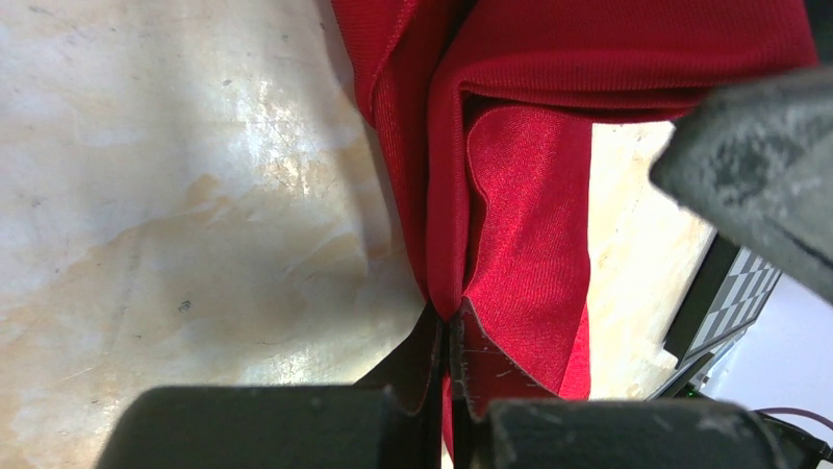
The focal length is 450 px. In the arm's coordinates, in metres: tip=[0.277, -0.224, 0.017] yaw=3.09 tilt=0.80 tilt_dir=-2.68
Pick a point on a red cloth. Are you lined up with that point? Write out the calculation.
Red cloth: at (491, 77)
Where the gripper would land if it went straight down: (437, 300)
Error right in the image ≈ -0.007 m, after correcting for the viewing angle (in raw pixels, the point is right of the landing spot)
Error up in the image ≈ 0.076 m
Image right, in the arm's axes = (cos(yaw), sin(yaw)) = (cos(3.09), sin(3.09)) = (-0.999, 0.052)
Image up, in the arm's axes = (-sin(yaw), cos(yaw)) = (-0.052, -0.999)
Move = error right · image right + error up · image up = -0.007 · (-0.999, 0.052) + 0.076 · (-0.052, -0.999) = (0.003, -0.076) m
Goal = tip + move = (0.277, -0.224) + (0.003, -0.076) = (0.280, -0.300) m
Distance to move = √(0.003² + (-0.076)²) = 0.076 m
Lined up (within 0.02 m)? 0.076 ≥ 0.02, so no
